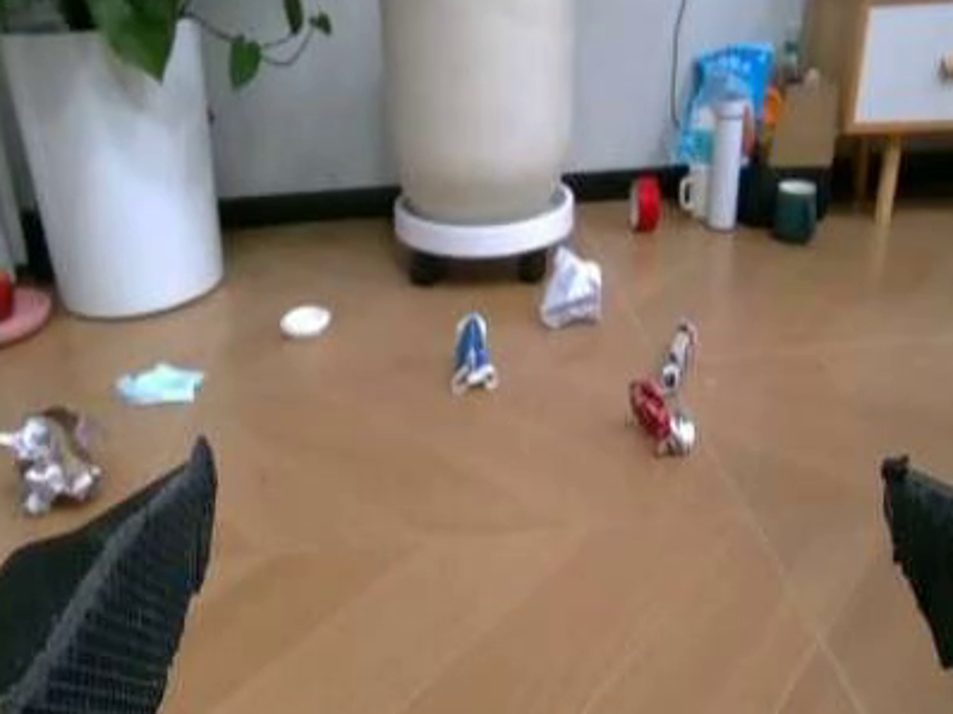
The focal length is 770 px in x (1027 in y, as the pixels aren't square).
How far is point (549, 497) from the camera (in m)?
1.038
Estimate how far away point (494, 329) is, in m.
1.465
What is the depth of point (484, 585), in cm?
90.5
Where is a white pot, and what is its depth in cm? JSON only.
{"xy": [118, 142], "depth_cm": 148.2}
